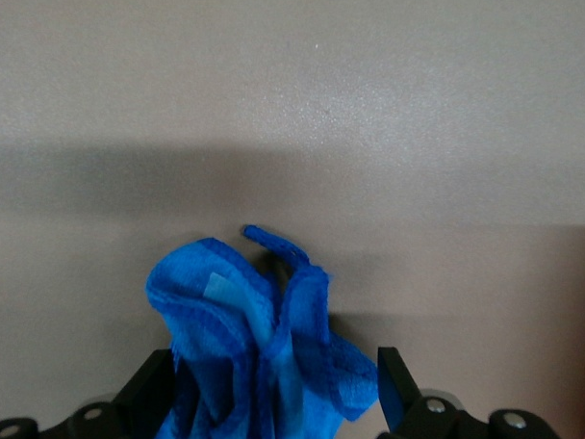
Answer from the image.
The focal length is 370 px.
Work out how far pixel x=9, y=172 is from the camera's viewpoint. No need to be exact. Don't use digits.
one hundred fifty-six millimetres
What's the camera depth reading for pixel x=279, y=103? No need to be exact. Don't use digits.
one hundred fifty-five millimetres
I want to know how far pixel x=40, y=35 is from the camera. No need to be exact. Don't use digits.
one hundred forty-seven millimetres
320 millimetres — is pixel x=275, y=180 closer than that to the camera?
yes
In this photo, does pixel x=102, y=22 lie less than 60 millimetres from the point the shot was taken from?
no
